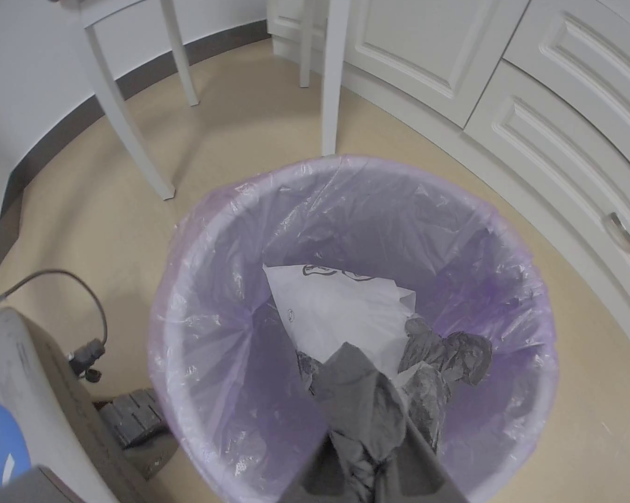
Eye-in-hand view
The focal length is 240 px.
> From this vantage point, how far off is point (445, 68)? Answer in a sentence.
The depth of point (445, 68) is 388 mm.
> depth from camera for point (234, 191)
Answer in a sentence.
In this image, the depth of point (234, 191) is roughly 154 mm.
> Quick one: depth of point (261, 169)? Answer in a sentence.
In camera coordinates, point (261, 169) has a depth of 504 mm.
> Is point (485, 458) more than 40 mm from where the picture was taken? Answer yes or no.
Yes
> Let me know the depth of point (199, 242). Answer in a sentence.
Seen from the camera, point (199, 242) lies at a depth of 137 mm.
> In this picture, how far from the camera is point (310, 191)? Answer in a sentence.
Relative to the camera, point (310, 191) sits at a depth of 167 mm.
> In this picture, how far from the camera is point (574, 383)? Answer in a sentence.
In this image, the depth of point (574, 383) is roughly 249 mm.
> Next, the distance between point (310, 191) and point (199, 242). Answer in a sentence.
The distance separating point (310, 191) and point (199, 242) is roughly 78 mm.
